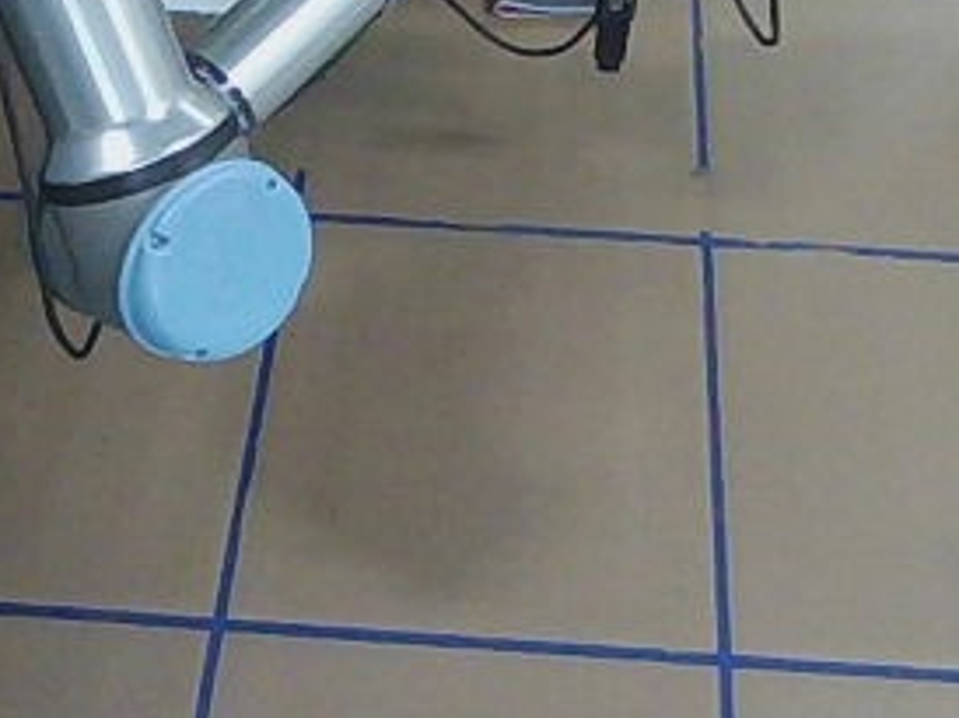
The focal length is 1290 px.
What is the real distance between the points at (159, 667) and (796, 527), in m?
0.525
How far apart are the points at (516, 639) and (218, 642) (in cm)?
23.4
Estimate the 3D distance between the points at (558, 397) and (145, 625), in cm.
39.4
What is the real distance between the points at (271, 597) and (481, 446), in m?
0.217
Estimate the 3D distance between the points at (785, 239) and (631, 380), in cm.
22.0
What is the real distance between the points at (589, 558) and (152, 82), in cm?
56.9
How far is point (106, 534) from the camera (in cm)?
106.5
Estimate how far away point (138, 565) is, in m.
1.055
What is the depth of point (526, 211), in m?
1.260
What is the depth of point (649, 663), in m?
1.004
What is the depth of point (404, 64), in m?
1.374
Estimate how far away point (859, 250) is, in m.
1.237
